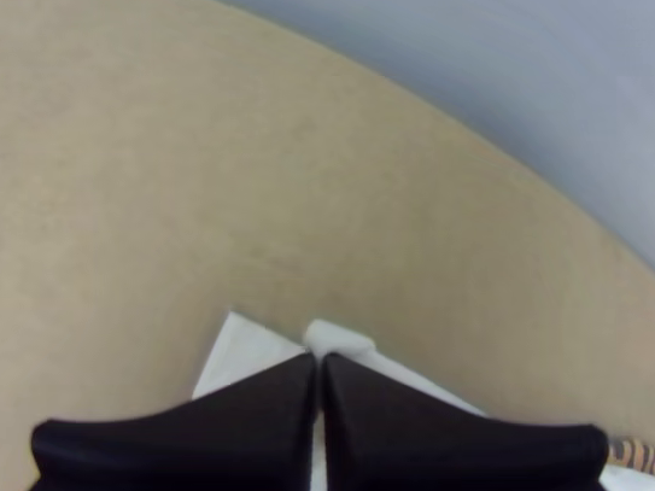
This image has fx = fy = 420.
Can you tell how far the surface at (x=12, y=331) is from the camera?
A. 2.8in
B. 5.7in
C. 11.9in
D. 24.6in
B.
If I'm looking through this camera, how far away is the surface at (x=11, y=174)?
A. 6.4in
B. 1.4in
C. 3.0in
A.
Range to the surface at (x=164, y=109)?
A. 7.9in
B. 15.8in
C. 3.9in
A.
Figure out whether the surface at (x=503, y=11) or the surface at (x=571, y=269) is nearer the camera.
A. the surface at (x=571, y=269)
B. the surface at (x=503, y=11)
B.
